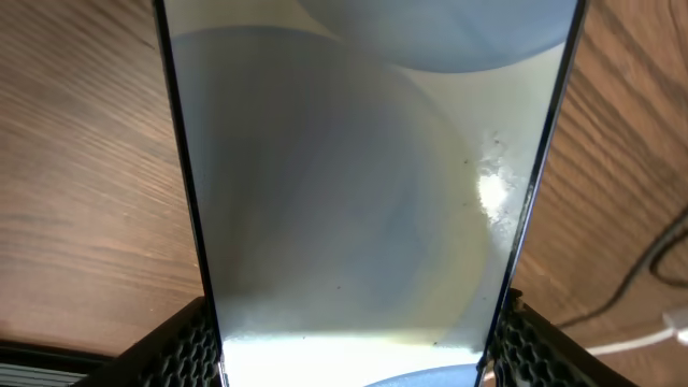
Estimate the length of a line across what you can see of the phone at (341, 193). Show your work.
Real span ≈ 7.2 cm
Opposite edges: (187, 193), (535, 193)
Span in the image = 535 − 187 = 348 px
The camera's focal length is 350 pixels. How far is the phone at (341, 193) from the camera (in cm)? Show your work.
Distance = focal length × real span ÷ span in the image = 350 × 7.2 ÷ 348 = 7.2 cm
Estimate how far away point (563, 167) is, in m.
0.20
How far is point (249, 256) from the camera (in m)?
0.08
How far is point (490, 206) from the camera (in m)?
0.07
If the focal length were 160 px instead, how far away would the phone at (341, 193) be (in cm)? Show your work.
Distance = focal length × real span ÷ span in the image = 160 × 7.2 ÷ 348 = 3.3 cm
